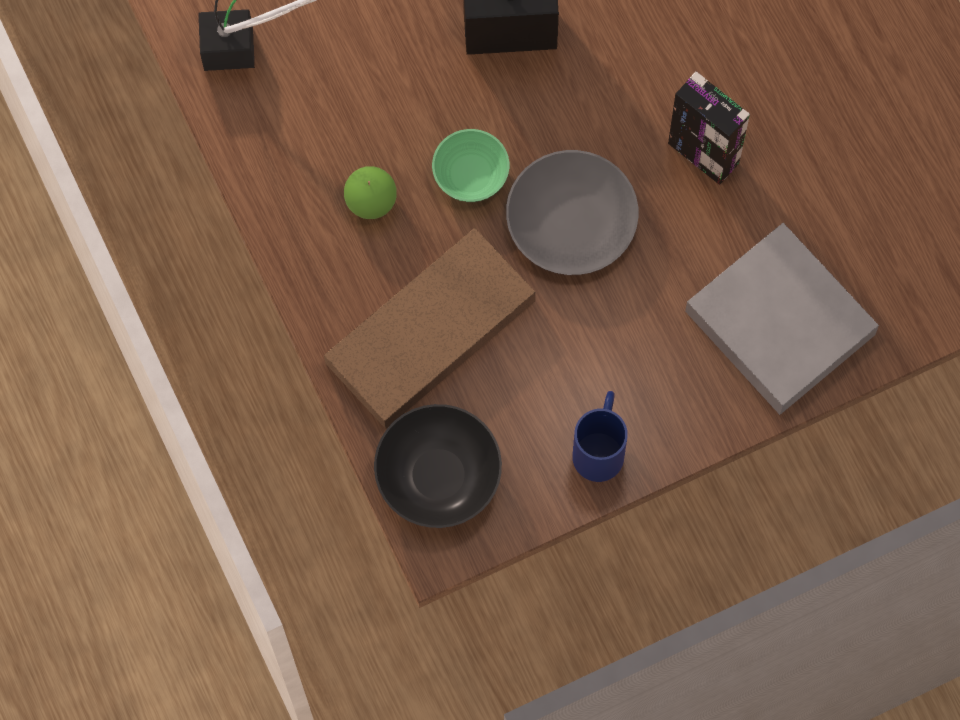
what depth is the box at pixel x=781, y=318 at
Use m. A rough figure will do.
Roughly 3.9 meters from the viewpoint.
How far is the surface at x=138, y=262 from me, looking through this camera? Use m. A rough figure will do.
4.8 meters.
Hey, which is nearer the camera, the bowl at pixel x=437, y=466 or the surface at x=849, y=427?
It's the bowl at pixel x=437, y=466.
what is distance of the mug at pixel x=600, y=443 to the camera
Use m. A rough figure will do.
It's about 3.9 meters away.
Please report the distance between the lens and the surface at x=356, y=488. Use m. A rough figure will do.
About 4.7 meters from the camera.
